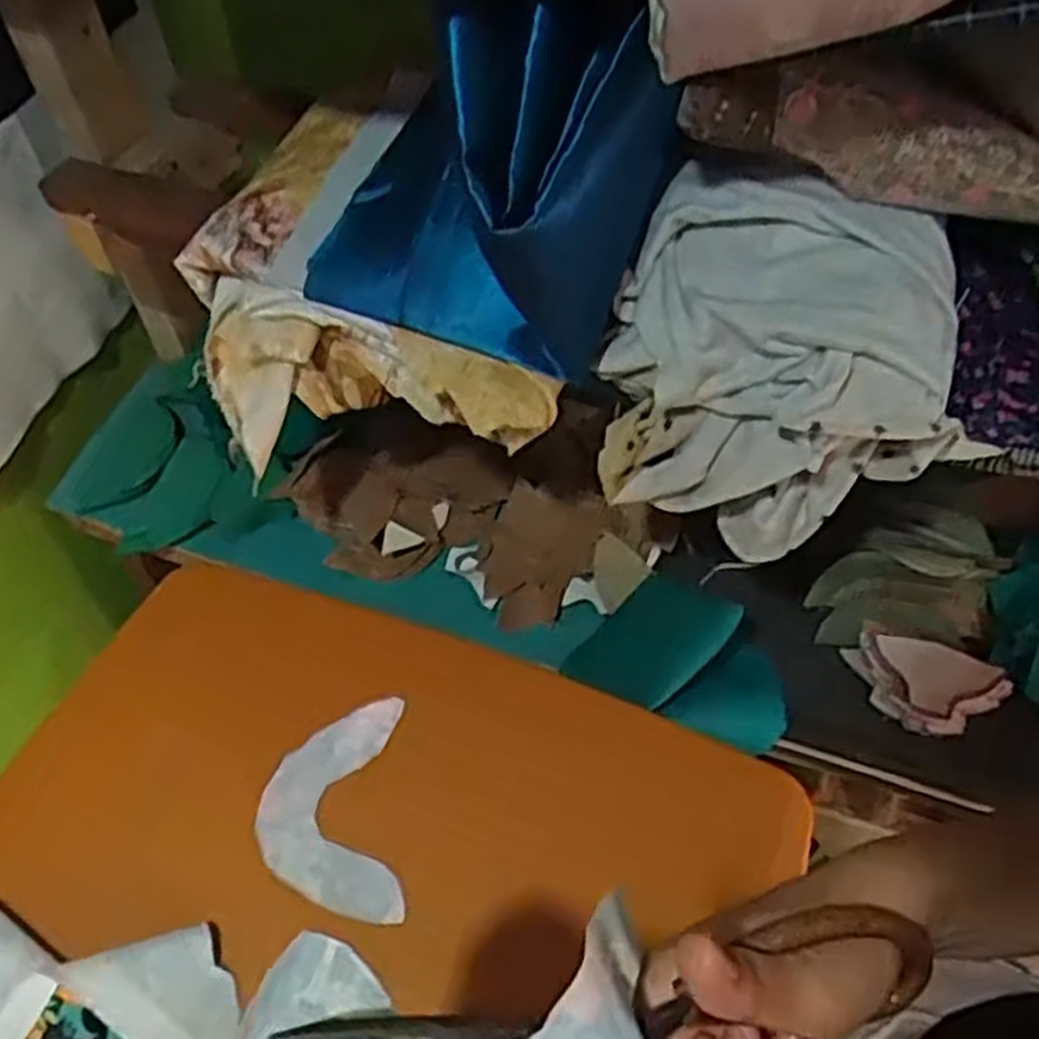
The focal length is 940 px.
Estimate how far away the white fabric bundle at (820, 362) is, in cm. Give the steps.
Edge pixels: (768, 175), (768, 562)
True span ≈ 22.6 cm
Apparent span = 562 - 175 = 387 px
Depth = focal length * true span / apparent span = 940 * 22.6 / 387 = 54.9 cm
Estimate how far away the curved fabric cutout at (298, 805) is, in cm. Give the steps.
Edge pixels: (378, 700), (378, 925)
True span ≈ 13.7 cm
Apparent span = 925 - 700 = 225 px
Depth = focal length * true span / apparent span = 940 * 13.7 / 225 = 57.2 cm
